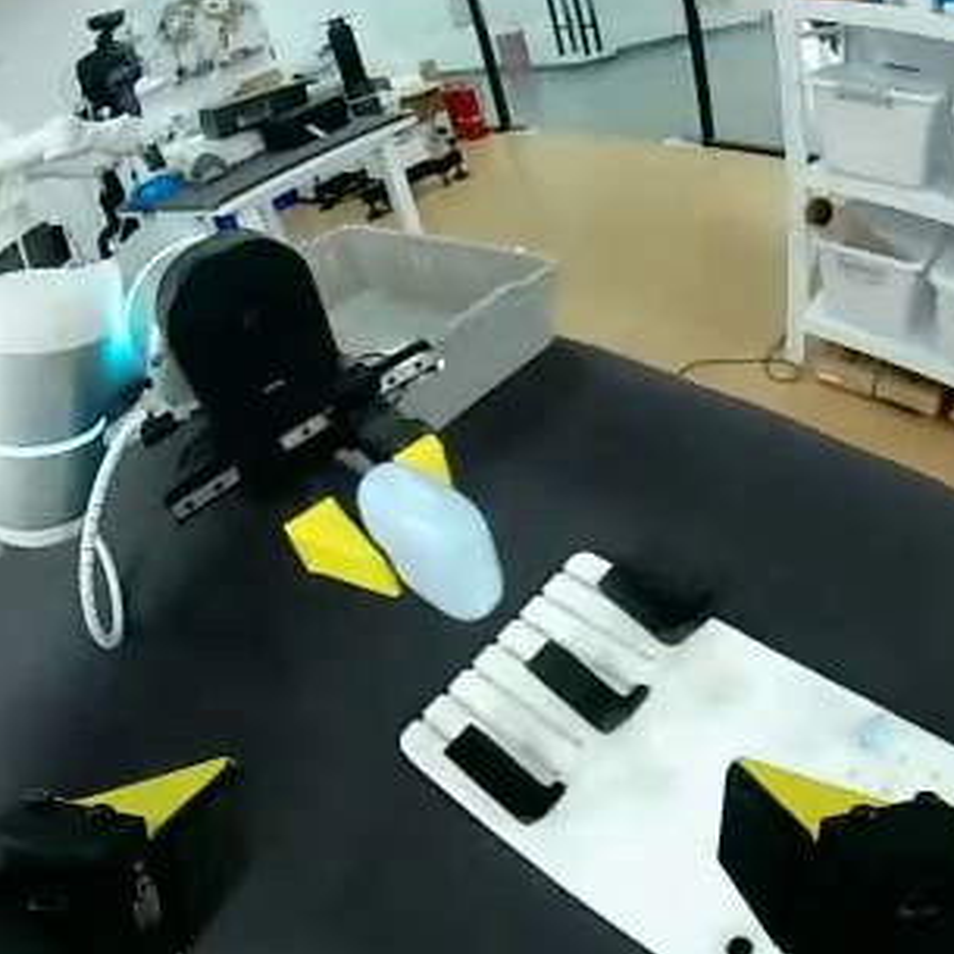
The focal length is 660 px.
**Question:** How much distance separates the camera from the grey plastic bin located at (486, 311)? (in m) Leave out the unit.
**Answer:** 0.485

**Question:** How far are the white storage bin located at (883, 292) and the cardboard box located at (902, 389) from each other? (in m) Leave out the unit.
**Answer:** 0.263

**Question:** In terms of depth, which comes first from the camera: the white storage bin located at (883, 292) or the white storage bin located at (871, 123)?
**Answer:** white storage bin located at (871, 123)

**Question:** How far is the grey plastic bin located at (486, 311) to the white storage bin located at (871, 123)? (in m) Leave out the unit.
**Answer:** 1.204

